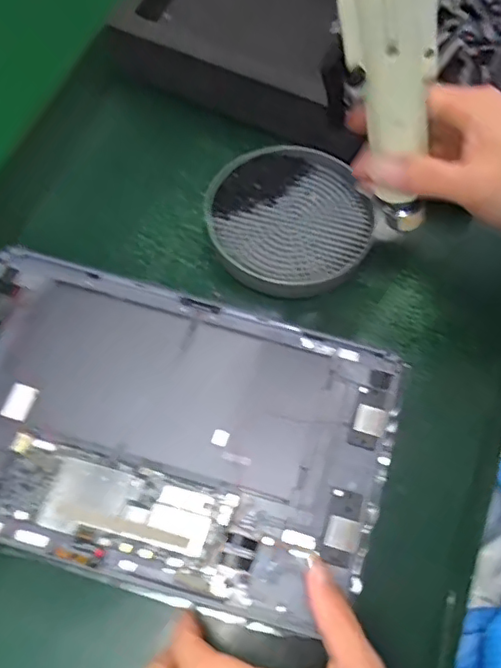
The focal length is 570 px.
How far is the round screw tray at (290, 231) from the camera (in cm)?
39.9
